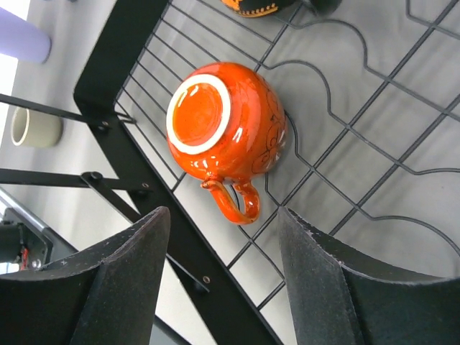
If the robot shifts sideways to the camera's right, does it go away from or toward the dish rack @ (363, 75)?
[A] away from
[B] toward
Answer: B
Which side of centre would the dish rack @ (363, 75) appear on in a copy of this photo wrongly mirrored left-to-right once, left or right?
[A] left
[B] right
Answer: A
